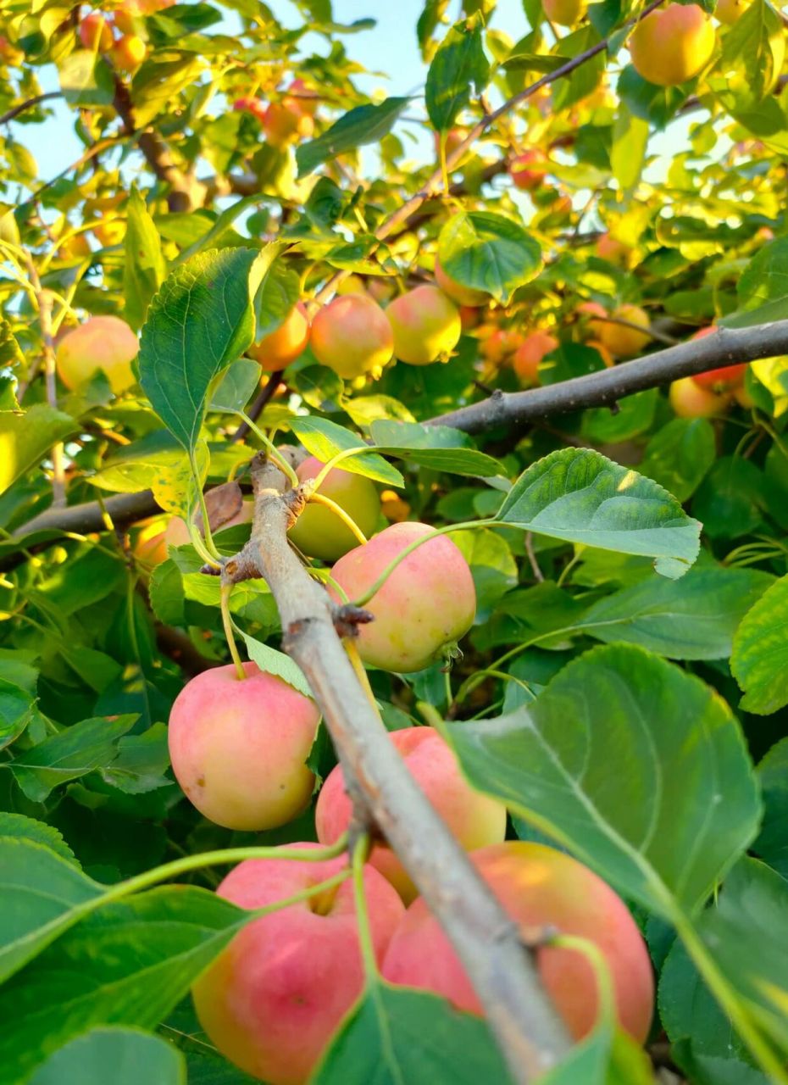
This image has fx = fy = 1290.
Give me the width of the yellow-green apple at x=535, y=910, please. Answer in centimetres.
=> 4 centimetres.
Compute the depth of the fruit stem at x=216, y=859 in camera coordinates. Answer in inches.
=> 8 inches.
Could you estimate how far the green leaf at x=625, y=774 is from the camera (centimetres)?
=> 21 centimetres.
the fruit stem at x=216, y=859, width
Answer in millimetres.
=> 2 millimetres.
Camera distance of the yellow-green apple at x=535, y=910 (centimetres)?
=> 20 centimetres.
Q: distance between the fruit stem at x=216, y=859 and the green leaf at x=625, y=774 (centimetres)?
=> 7 centimetres.
